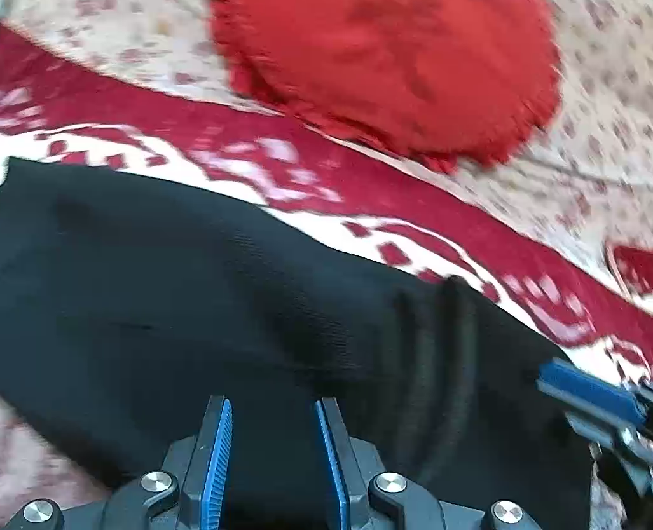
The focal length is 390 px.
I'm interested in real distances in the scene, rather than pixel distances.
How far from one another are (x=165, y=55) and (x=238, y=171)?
1.009ft

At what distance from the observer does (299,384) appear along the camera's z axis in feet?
0.528

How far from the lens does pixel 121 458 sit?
116 millimetres

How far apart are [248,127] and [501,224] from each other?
0.254m

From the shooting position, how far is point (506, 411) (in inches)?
6.54

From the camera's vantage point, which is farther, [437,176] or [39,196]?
[437,176]

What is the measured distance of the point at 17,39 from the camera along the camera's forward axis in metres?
0.268

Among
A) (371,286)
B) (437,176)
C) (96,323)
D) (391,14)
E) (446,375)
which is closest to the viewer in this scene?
(96,323)

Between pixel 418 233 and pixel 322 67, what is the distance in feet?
0.694

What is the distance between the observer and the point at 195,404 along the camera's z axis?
5.54 inches

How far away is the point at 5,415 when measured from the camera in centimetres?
12.3

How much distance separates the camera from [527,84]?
0.389 m

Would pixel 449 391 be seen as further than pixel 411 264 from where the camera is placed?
No

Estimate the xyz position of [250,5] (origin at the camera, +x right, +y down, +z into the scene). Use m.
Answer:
(-0.066, -0.274, 0.339)

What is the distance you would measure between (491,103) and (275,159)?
0.934 ft

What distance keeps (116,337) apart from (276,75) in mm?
346

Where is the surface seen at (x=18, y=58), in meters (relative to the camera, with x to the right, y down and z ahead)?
(-0.297, -0.230, 0.267)

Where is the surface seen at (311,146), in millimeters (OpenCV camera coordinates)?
(-11, -99, 317)

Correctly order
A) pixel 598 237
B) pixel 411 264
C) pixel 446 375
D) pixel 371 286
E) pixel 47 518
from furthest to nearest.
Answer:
1. pixel 598 237
2. pixel 411 264
3. pixel 371 286
4. pixel 446 375
5. pixel 47 518

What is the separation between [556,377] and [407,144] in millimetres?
334

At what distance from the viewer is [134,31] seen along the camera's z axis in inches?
15.81

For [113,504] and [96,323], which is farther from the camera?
[96,323]

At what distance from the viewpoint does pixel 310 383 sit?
0.162 meters
